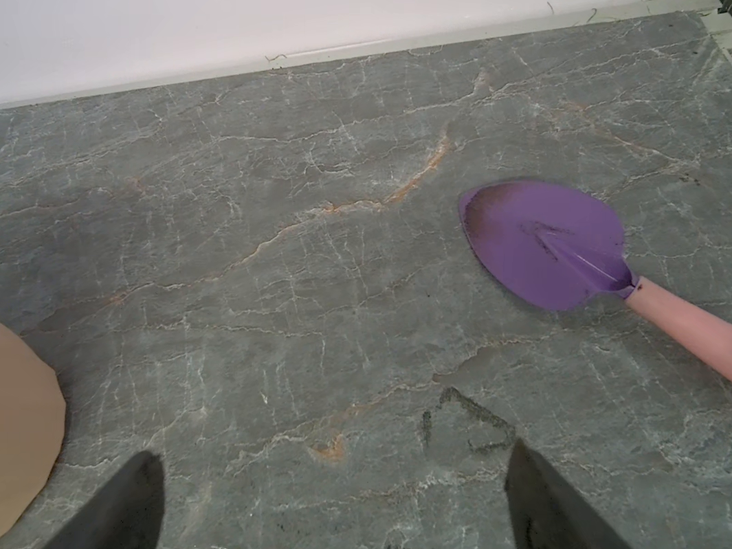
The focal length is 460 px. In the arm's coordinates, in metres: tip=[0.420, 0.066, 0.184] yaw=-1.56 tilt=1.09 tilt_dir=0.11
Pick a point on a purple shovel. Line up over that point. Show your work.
Purple shovel: pixel (544, 236)
Where the gripper would land: (391, 526)
Offset right in the picture ≈ 0.101 m
Offset up in the picture ≈ 0.132 m
Picture right, in the arm's axes = (cos(yaw), sin(yaw)) = (cos(-1.56), sin(-1.56)) = (0.011, -1.000)
Picture up, in the arm's axes = (-sin(yaw), cos(yaw)) = (1.000, 0.011)
Move = offset right × picture right + offset up × picture up = 0.101 × (0.011, -1.000) + 0.132 × (1.000, 0.011) = (0.133, -0.100) m
Target = tip + move = (0.420, 0.066) + (0.133, -0.100) = (0.553, -0.034) m
Distance to move = √(0.133² + (-0.100)²) = 0.166 m
Lined up before moving (within 0.02 m)? 0.166 ≥ 0.02, so no
